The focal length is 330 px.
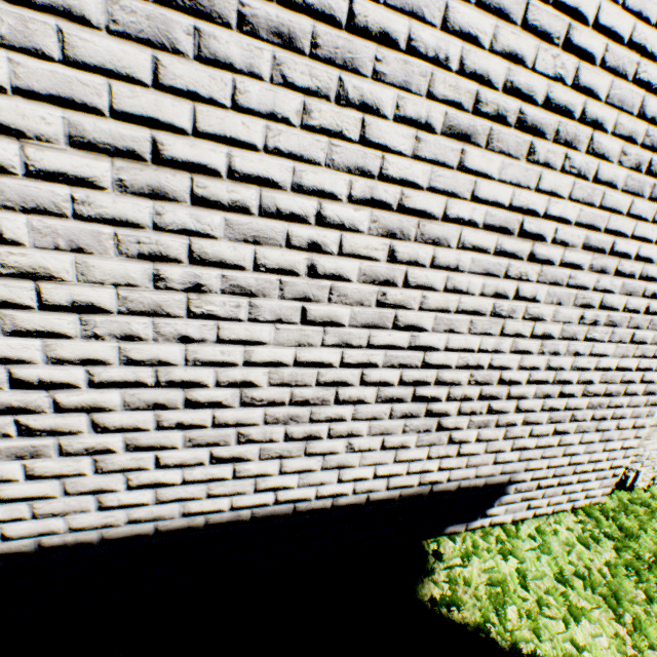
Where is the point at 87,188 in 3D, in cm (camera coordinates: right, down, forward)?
(-85, -50, 116)

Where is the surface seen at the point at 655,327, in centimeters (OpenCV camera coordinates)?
(250, 0, 252)

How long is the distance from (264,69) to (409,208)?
807mm

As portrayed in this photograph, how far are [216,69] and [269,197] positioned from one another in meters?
0.45

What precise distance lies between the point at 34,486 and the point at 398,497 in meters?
2.06

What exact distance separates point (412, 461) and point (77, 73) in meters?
2.49

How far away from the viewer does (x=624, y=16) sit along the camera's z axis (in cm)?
154

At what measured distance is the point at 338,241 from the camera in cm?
151

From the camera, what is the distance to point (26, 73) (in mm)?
1014

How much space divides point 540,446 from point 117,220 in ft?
10.3

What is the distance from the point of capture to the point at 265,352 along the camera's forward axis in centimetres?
160

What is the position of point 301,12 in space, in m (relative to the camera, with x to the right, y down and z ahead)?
(-0.10, -1.12, 1.17)

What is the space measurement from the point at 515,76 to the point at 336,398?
176 centimetres

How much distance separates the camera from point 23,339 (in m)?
1.27

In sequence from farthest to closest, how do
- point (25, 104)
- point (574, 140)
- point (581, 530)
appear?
point (581, 530)
point (574, 140)
point (25, 104)

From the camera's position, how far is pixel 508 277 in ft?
6.22

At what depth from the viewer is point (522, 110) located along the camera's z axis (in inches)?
61.0

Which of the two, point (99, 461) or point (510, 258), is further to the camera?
point (510, 258)

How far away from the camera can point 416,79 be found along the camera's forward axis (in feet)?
4.46

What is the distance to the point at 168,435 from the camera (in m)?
1.60

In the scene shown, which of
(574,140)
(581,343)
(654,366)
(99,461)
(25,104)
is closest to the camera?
(25,104)

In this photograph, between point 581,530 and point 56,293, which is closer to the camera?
point 56,293

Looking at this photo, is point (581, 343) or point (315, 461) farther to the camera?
point (581, 343)
